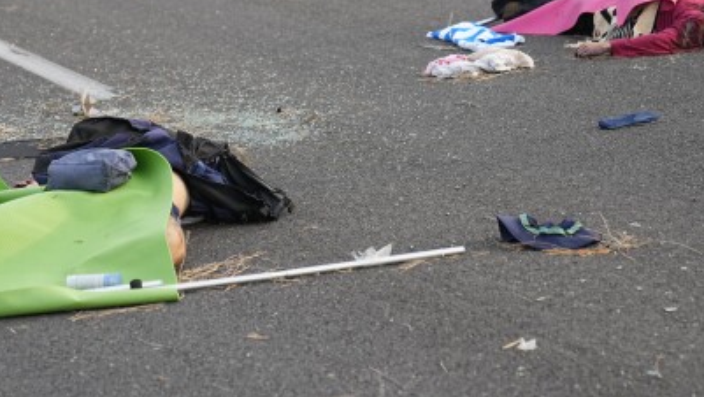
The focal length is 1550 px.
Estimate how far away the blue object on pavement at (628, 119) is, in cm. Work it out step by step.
Endpoints: (597, 126), (659, 115)
Actual span ≈ 26.6 cm
Span in pixels = √((659 - 597)² + (126 - 115)²) = 63 px
Depth = focal length · actual span / span in pixels = 1550 · 26.6 / 63 = 654.4 cm
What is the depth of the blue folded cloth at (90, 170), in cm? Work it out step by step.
Endpoints: (46, 170), (134, 170)
Actual span ≈ 29.2 cm
Span in pixels = 134 - 46 = 88 px
Depth = focal length · actual span / span in pixels = 1550 · 29.2 / 88 = 514.3 cm
